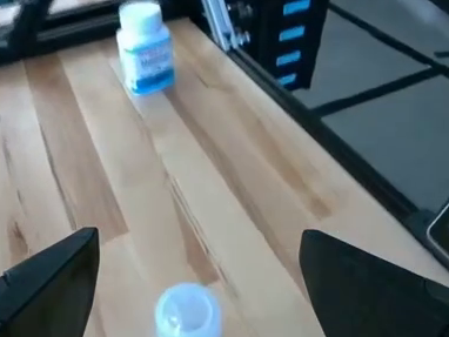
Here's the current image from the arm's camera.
I need the offset from my fingertips to the small white bottle near [142, 36] along my own left/right, up/down and forward/back axes. Measure in centimetres. A rough figure will do. Answer in JSON. Positive means right and up and forward.

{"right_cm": -4, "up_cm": 6, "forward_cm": 29}

